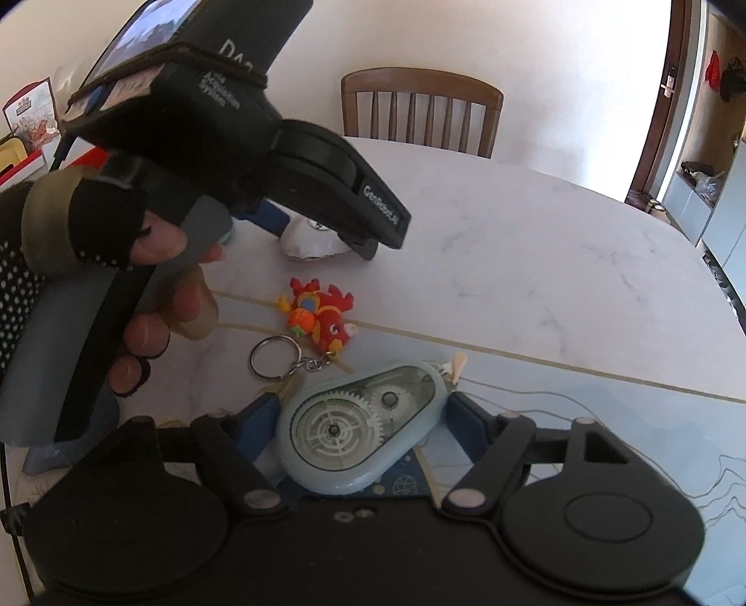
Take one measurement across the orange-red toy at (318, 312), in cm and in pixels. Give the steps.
Physical size ≈ 4.0 cm
Edges: (294, 296), (353, 335)
Size in pixels = √((353 − 294)² + (335 − 296)²) = 71 px
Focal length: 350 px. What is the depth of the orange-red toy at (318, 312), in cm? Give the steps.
Depth = focal length × physical size ÷ size in pixels = 350 × 4.0 ÷ 71 = 19.7 cm
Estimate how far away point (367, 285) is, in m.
0.221
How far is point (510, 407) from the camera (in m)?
0.162
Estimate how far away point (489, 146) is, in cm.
84.9
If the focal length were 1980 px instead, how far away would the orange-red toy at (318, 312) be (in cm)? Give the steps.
Depth = focal length × physical size ÷ size in pixels = 1980 × 4.0 ÷ 71 = 111.5 cm
